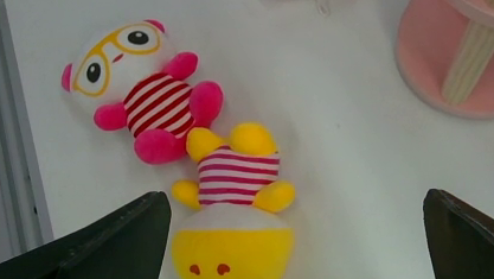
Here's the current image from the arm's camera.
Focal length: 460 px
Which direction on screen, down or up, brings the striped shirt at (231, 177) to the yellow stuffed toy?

Down.

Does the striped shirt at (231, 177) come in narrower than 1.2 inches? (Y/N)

N.

